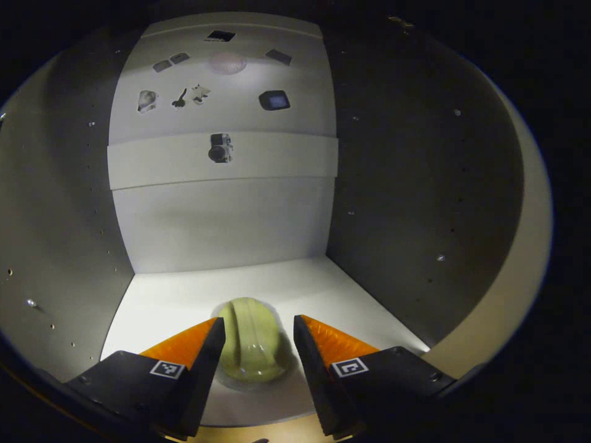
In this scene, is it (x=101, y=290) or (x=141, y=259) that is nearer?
(x=101, y=290)

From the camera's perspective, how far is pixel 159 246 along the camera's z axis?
0.833 feet

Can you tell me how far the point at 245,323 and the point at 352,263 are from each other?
0.21 meters

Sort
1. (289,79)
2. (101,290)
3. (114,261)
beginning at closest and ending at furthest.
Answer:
(101,290) < (114,261) < (289,79)

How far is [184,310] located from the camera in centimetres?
20.5

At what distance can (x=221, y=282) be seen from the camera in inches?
11.02

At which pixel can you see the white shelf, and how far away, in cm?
[332, 296], 27.1 cm

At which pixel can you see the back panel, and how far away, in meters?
[223,154], 0.246 meters

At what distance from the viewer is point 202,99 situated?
0.666 ft

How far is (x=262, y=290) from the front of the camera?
27.4 centimetres

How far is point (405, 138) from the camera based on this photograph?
18.7cm

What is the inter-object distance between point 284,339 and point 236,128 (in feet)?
1.01

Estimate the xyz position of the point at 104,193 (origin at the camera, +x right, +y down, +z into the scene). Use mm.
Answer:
(-250, -46, 167)

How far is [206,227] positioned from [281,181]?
140 millimetres

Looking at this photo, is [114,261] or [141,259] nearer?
[114,261]

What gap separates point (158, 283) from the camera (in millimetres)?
244

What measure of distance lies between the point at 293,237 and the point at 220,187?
15.8 centimetres

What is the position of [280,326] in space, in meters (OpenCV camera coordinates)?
(-0.012, 0.143, 0.207)

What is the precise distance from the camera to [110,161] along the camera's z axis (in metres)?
0.17
